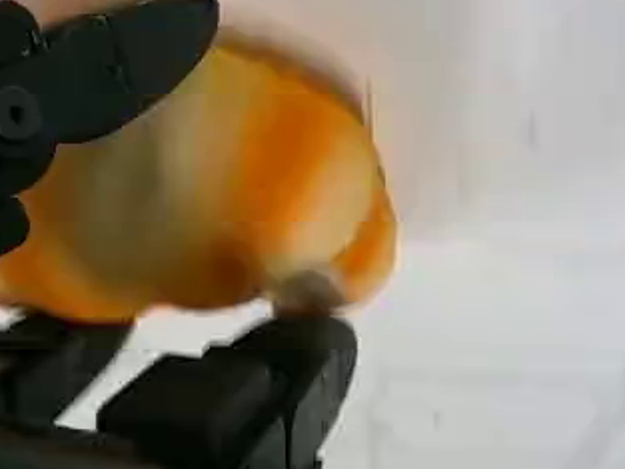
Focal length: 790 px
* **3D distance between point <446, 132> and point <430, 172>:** 0.6 inches.
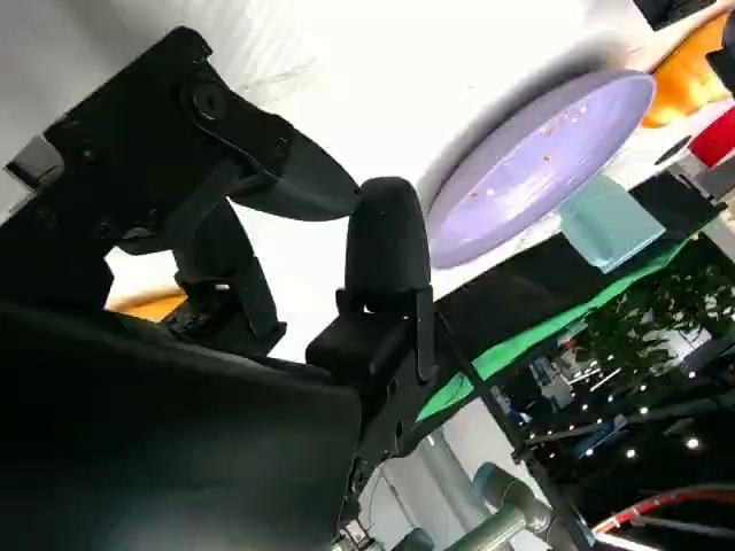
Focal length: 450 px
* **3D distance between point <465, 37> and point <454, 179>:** 3.9 inches.
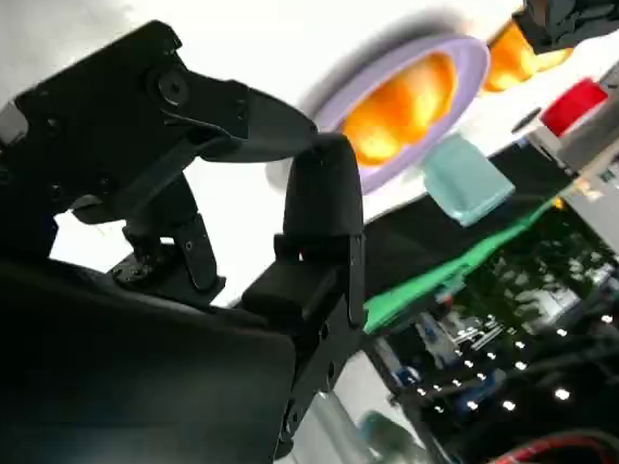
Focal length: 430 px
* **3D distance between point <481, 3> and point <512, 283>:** 172.0 inches.
